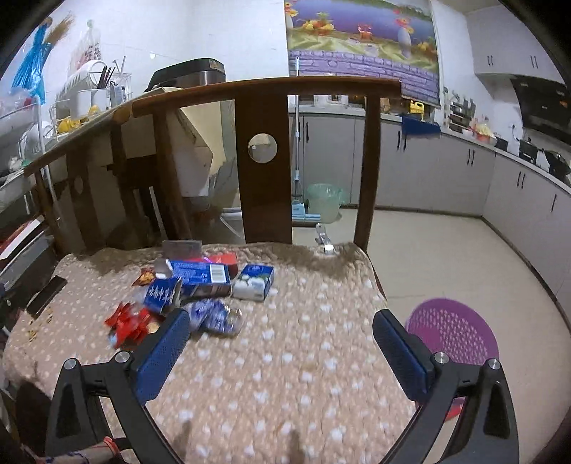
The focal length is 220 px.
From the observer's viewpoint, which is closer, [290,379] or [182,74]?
[290,379]

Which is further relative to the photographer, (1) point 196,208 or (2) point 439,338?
(1) point 196,208

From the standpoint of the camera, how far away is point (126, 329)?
0.235 metres

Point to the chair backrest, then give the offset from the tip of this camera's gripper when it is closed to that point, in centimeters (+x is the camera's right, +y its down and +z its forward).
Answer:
[264, 149], offset (-3.1, -20.4, 22.7)

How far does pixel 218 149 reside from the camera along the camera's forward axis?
0.588 metres

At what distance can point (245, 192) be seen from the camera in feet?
1.261

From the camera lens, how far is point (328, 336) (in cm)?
28.2

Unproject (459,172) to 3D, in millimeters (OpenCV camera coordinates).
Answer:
(1537, -633, 1352)

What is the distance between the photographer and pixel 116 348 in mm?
242

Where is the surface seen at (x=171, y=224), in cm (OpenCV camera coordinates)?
(-24.4, -4.7, 44.3)

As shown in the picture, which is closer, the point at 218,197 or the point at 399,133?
the point at 218,197

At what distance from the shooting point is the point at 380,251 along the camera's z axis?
119.2cm

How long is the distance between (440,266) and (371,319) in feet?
3.608

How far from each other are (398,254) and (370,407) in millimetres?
1147

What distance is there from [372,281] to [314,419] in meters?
0.254

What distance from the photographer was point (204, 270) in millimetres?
346

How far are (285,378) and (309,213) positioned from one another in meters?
1.313

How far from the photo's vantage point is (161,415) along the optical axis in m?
0.172
